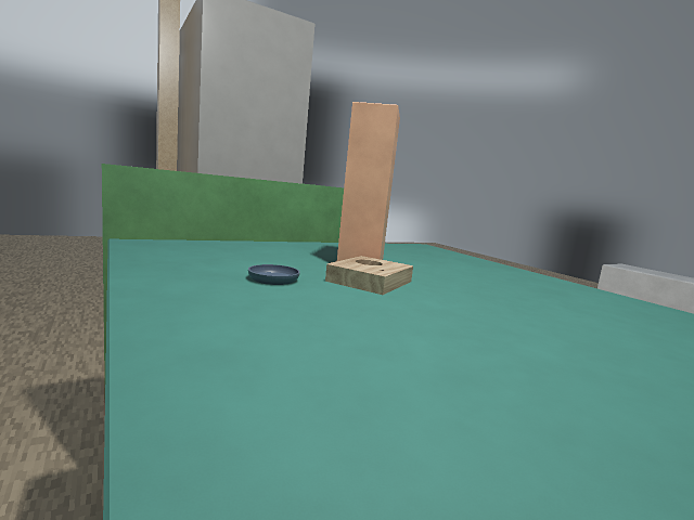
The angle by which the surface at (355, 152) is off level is 90°.
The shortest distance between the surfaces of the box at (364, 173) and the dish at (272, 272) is 10.6 centimetres.
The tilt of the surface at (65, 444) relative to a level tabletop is 0°.
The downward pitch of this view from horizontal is 11°.
